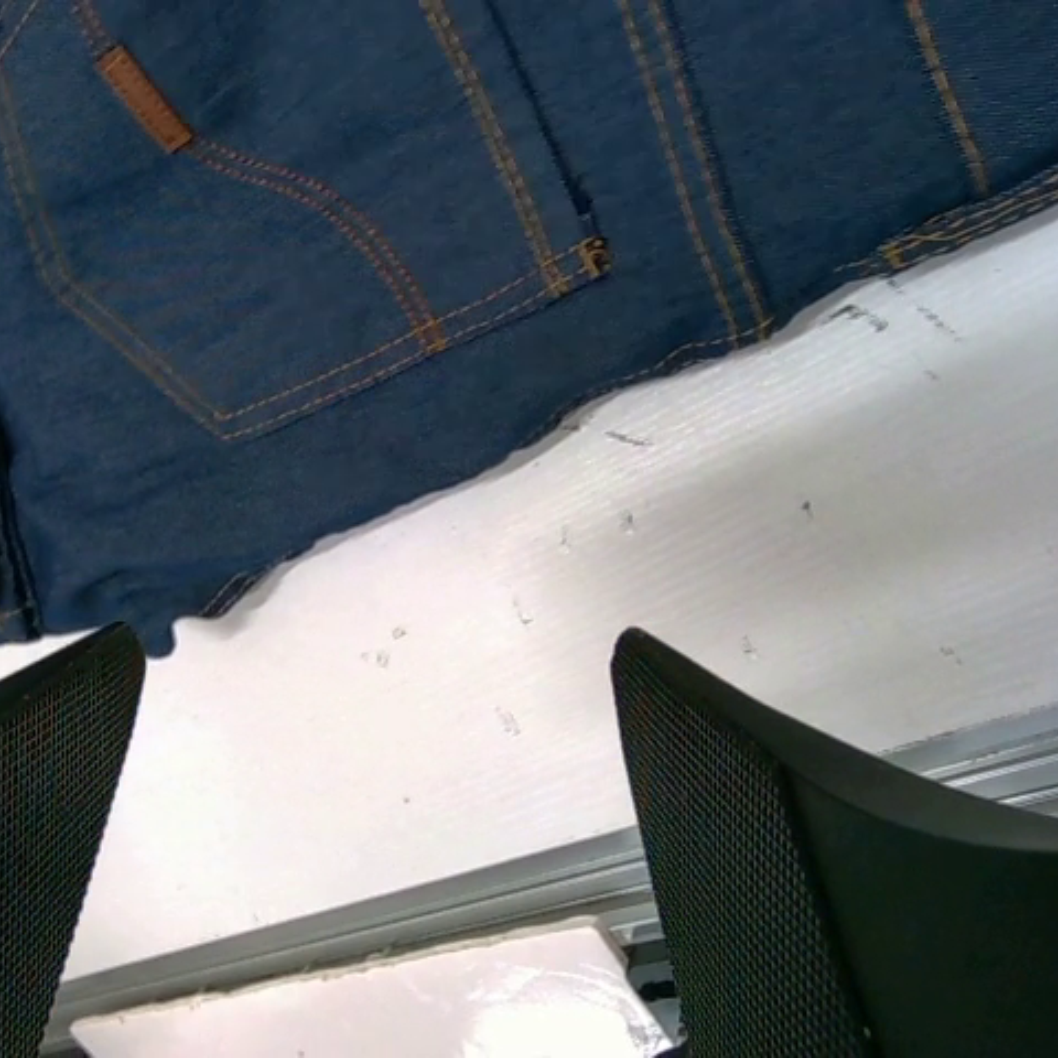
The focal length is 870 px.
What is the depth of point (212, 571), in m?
0.304
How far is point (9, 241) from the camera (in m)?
0.292
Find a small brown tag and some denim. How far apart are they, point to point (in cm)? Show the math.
Small brown tag: at (117, 67), depth ≈ 25.0 cm
Denim: at (54, 373), depth ≈ 30.4 cm
Difference across the image ≈ 8.9 cm
Depth difference = 30.4 - 25.0 = 5.4 cm
Total distance = √(difference across the image² + depth difference²) = √(8.9² + 5.4²) = 10.4 cm
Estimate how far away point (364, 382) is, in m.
0.259
